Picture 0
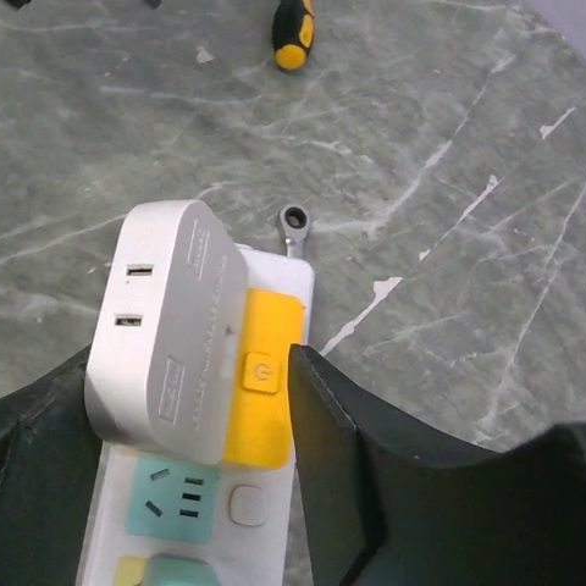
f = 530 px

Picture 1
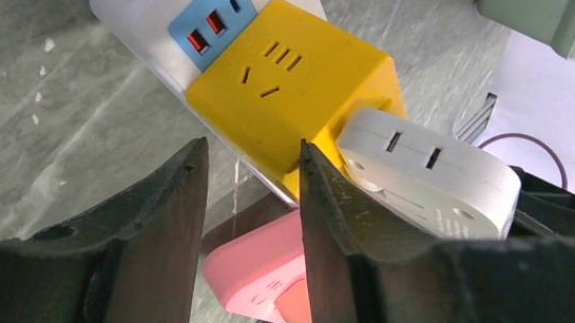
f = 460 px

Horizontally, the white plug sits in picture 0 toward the left.
